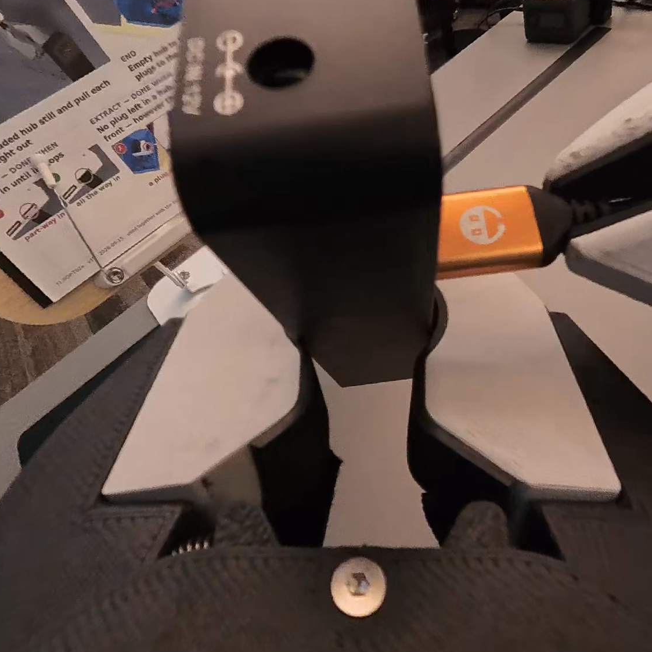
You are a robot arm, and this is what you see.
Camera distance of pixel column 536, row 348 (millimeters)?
83
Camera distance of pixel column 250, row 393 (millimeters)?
81
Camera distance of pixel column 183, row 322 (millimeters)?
95
